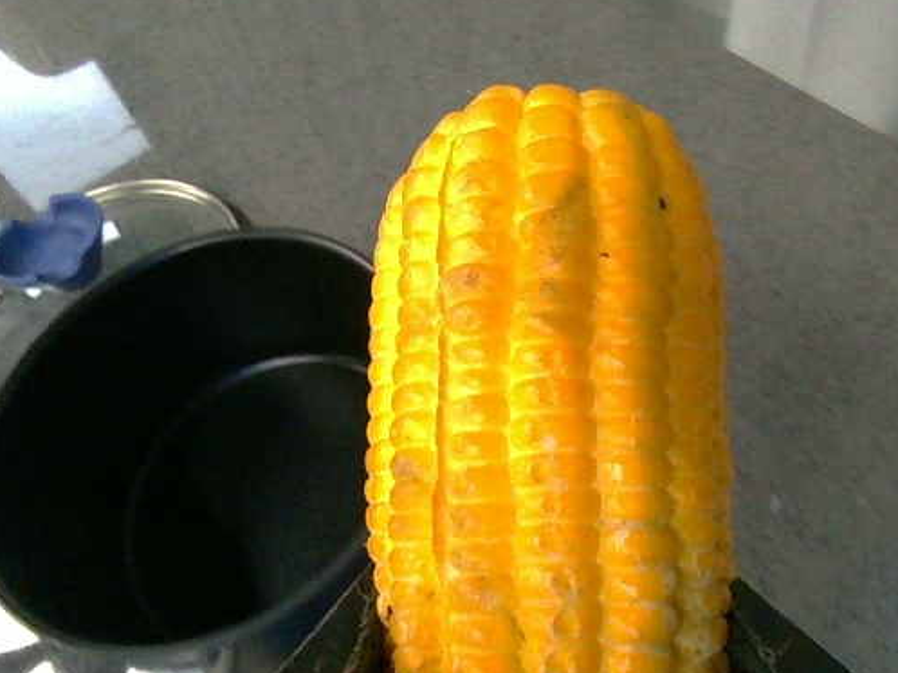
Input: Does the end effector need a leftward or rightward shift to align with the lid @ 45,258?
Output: left
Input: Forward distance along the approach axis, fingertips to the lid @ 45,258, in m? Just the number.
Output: 0.262
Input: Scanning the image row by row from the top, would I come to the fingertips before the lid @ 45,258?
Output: no
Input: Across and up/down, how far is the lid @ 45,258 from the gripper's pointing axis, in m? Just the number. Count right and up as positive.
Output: [-0.221, -0.037]
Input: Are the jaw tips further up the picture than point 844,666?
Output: yes
